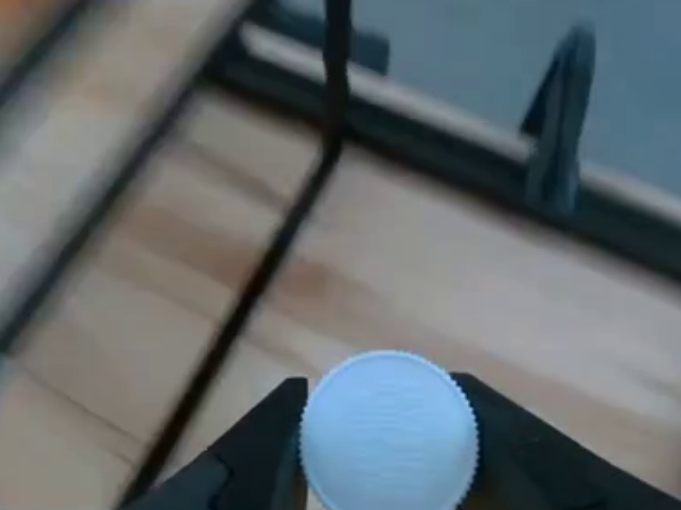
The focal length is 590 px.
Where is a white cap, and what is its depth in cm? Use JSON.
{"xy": [390, 418], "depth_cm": 8.3}
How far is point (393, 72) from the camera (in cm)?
32.2
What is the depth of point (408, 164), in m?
0.296
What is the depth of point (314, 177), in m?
0.297
